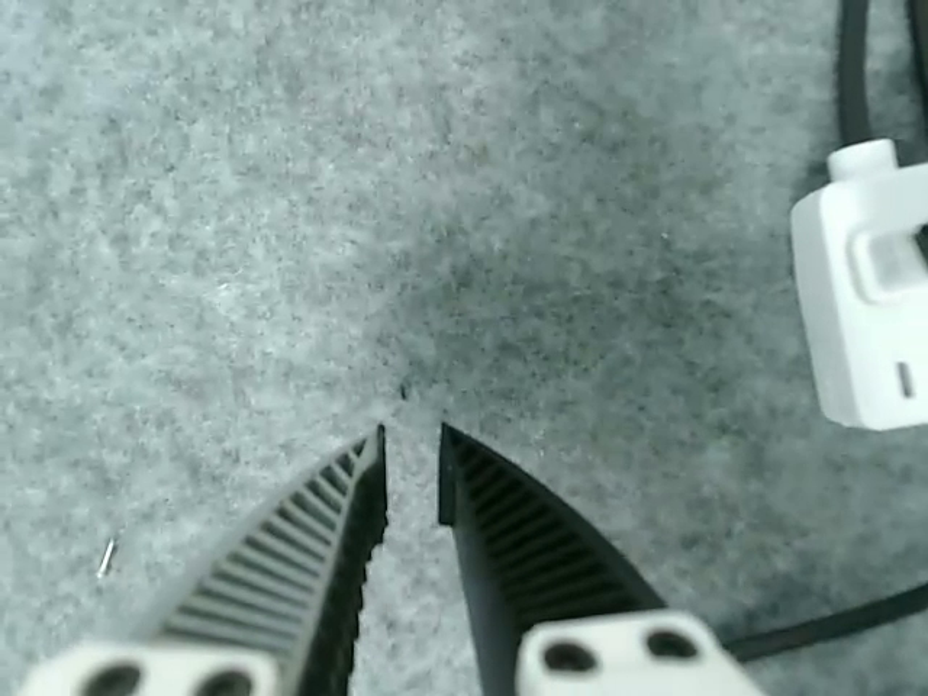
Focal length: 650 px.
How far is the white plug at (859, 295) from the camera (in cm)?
12.9
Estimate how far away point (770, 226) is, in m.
0.145
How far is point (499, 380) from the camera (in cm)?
15.2
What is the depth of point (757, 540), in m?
0.147
